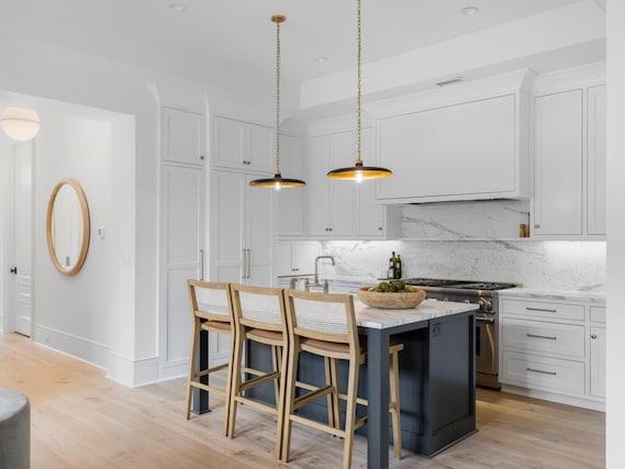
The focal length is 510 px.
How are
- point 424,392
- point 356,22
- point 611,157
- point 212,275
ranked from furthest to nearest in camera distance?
point 212,275 > point 356,22 > point 424,392 > point 611,157

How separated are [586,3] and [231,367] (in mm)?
3425

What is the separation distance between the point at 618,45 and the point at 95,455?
3.14 meters

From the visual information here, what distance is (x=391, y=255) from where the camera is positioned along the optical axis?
5696 mm

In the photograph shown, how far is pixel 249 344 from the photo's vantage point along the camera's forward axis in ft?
12.4

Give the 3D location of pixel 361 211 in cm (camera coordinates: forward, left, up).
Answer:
(553, -53, 25)

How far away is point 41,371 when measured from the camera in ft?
15.3

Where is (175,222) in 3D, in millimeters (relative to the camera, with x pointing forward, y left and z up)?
(4536, 1229, 108)

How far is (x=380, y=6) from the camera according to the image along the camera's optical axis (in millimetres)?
3600

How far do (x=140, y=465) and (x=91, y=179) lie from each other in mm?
3223

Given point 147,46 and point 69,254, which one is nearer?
point 147,46

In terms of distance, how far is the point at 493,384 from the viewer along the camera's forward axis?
4257 millimetres

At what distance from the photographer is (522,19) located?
3850 mm

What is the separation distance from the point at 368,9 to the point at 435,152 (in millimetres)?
1577

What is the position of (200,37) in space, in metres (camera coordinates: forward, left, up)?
(4.15, 0.92, 1.61)

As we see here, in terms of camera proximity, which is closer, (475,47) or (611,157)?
(611,157)

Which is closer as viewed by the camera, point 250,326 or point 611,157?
point 611,157

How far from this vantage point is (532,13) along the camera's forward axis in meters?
3.76

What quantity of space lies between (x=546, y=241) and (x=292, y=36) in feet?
8.95

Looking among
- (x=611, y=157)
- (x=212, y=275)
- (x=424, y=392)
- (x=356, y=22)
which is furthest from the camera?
(x=212, y=275)

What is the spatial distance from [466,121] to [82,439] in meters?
3.88

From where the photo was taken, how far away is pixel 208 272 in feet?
15.7

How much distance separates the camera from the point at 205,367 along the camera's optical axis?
3.68 metres
